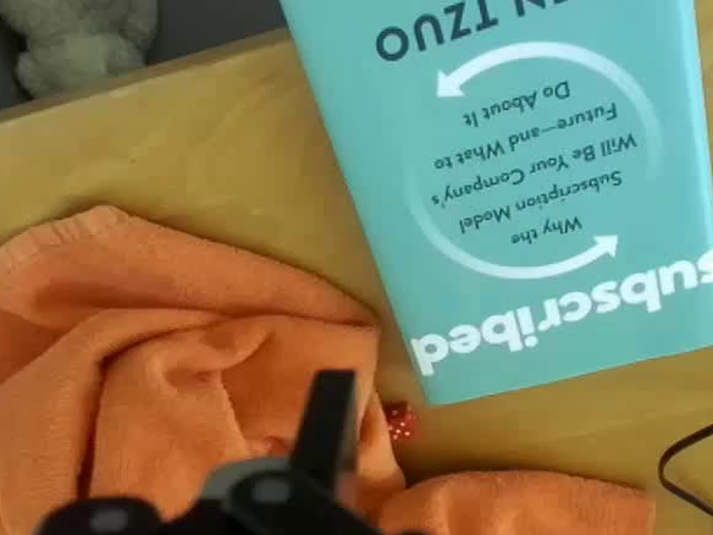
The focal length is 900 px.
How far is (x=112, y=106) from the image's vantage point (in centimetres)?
42.6

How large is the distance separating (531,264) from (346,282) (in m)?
0.099

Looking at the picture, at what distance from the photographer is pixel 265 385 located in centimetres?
46.9

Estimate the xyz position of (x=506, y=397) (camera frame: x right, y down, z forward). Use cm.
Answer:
(8.5, 7.4, 50.0)

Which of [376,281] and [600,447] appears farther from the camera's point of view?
[600,447]

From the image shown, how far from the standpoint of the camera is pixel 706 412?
0.500 metres

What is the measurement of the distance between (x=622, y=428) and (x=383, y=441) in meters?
0.141

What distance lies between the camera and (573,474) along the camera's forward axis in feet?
1.736

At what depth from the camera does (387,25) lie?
369 millimetres

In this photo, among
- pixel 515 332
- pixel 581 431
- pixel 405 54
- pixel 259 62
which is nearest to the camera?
pixel 405 54

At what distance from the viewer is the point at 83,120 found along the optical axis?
1.414 feet

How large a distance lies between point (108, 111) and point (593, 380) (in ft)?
0.947

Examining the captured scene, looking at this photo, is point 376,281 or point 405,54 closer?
point 405,54

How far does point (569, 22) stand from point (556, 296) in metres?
0.134

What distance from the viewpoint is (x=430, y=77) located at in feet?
1.245

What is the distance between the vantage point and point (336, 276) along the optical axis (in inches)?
18.36

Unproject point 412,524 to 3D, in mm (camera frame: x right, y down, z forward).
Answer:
(32, 145, 498)

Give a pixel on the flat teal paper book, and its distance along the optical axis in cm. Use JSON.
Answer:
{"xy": [519, 138], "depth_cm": 39.2}
